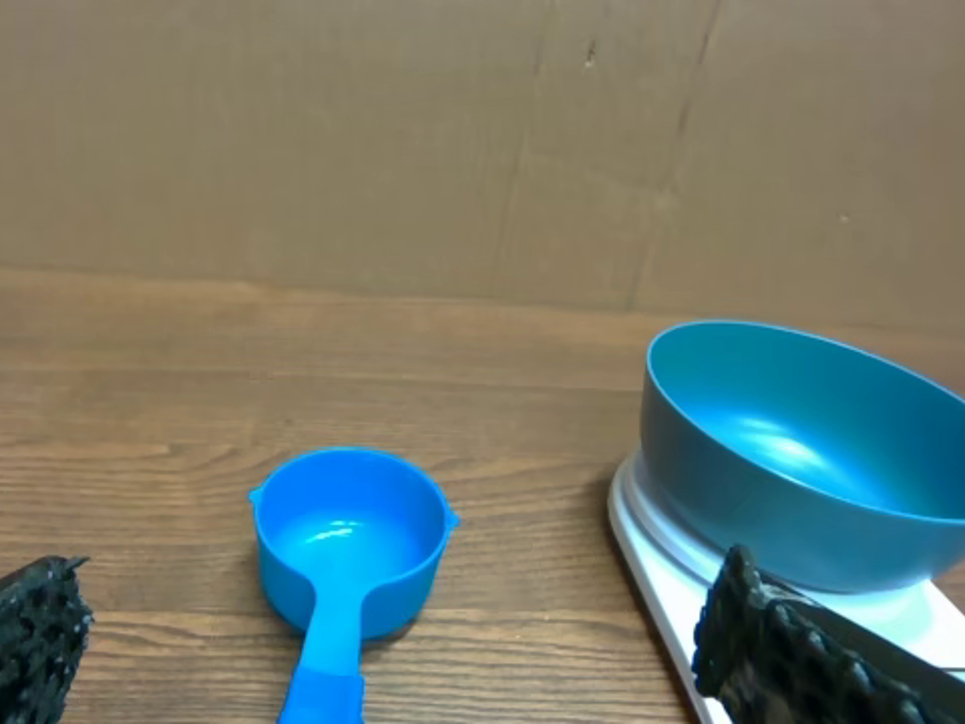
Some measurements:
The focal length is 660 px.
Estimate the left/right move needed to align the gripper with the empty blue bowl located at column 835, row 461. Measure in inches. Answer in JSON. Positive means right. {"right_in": 9.7}
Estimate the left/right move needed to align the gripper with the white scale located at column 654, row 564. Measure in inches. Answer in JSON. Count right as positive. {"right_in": 4.8}
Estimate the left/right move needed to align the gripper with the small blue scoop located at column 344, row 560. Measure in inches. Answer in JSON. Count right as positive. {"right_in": -1.1}
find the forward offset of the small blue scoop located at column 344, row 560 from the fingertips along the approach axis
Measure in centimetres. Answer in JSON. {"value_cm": 17.5}
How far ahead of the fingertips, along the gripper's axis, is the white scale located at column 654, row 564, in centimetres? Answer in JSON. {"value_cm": 17.2}
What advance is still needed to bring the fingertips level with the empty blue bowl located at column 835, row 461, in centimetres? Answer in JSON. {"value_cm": 23.7}
